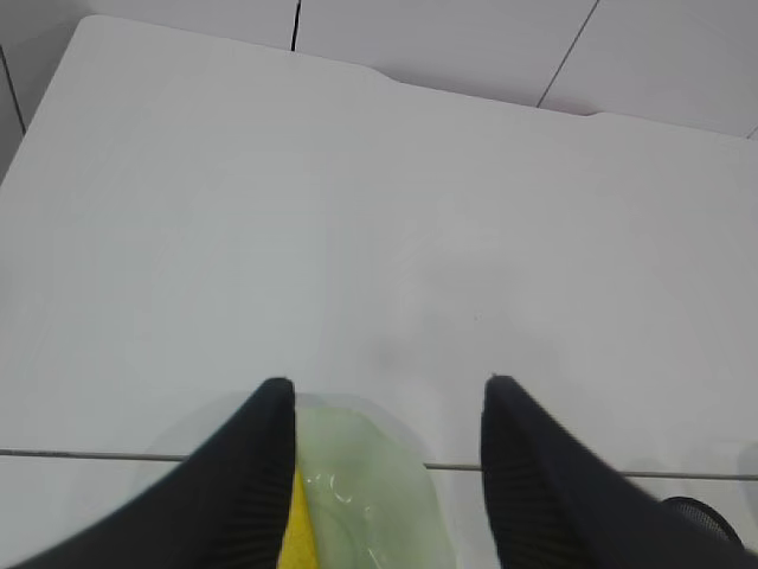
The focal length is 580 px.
Before approaching the plate located at (379, 498), how far must I move horizontally and vertically to be lined up?
A) 0.4 centimetres left, 28.1 centimetres down
B) 0.4 centimetres left, 28.1 centimetres up
Answer: A) 0.4 centimetres left, 28.1 centimetres down
How far forward must the end effector still travel before its fingertips draw even with the plate located at (379, 498)?
A) 19.2 centimetres
B) 9.0 centimetres
C) 13.1 centimetres
D) 28.1 centimetres
Answer: D) 28.1 centimetres
